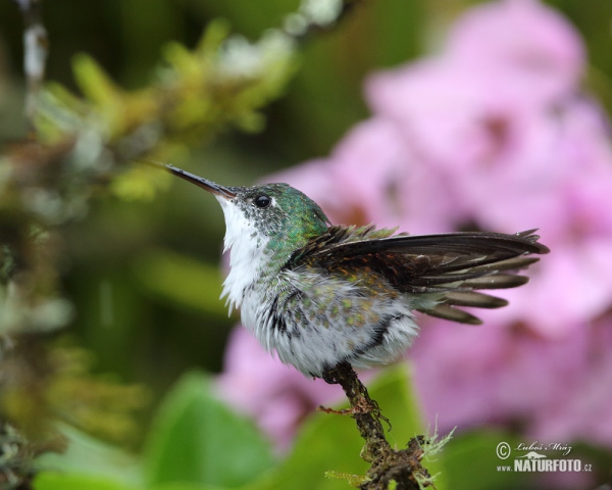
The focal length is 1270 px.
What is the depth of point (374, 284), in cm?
25.4
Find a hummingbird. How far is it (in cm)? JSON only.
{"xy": [351, 278], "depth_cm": 25.6}
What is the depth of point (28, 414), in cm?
31.4
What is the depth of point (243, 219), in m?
0.265
